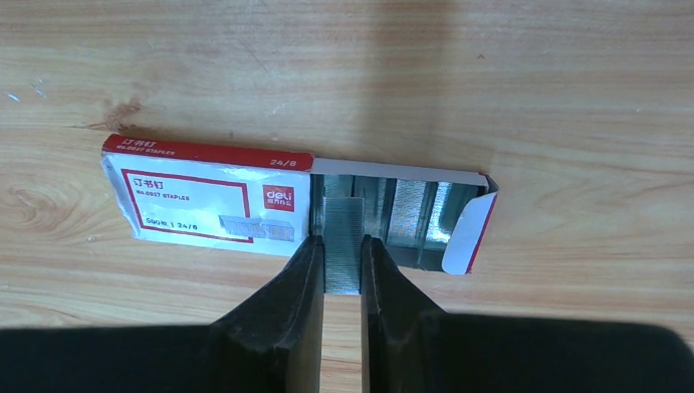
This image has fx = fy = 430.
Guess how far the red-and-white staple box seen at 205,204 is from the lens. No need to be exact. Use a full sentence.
From the viewpoint of this photo, the red-and-white staple box seen at 205,204 is 14 cm away.
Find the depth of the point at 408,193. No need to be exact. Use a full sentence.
Relative to the camera, the point at 408,193 sits at a depth of 14 cm.
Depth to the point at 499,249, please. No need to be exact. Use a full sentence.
Along the camera's viewing axis, the point at 499,249 is 16 cm out.
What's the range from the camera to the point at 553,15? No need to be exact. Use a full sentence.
Seen from the camera, the point at 553,15 lies at a depth of 11 cm.
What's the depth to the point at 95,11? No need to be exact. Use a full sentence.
In camera coordinates, the point at 95,11 has a depth of 12 cm.
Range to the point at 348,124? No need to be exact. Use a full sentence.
The point at 348,124 sits 13 cm from the camera.
